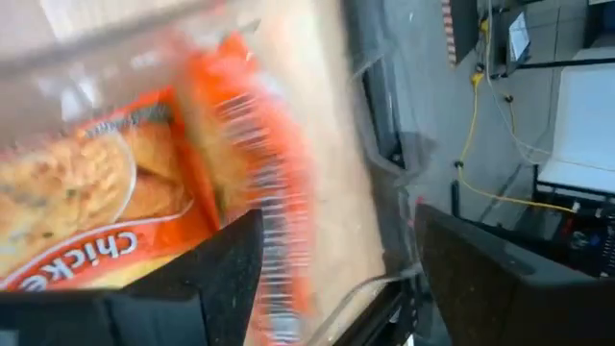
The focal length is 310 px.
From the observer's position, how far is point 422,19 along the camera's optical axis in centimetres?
174.1

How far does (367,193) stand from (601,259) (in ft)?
6.073

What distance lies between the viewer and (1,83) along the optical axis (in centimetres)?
13.2

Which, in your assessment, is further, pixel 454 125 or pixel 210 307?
pixel 454 125

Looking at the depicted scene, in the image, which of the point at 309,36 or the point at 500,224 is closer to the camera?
the point at 309,36

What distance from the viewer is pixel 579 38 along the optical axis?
3.226 metres

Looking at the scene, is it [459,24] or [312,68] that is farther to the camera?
[459,24]

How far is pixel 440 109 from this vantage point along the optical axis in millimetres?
2027

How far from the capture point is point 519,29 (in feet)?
8.293

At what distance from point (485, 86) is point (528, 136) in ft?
4.047

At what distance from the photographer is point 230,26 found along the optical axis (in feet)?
0.634

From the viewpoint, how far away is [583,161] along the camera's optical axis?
328.9cm

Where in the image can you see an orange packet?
[173, 192]

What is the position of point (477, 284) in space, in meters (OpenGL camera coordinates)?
(0.039, -0.026, -0.072)

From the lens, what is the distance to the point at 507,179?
3.160m

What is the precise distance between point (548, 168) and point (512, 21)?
6.296ft

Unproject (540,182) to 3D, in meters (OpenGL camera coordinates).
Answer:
(2.762, -0.098, -3.669)

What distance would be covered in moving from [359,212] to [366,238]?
0.112ft
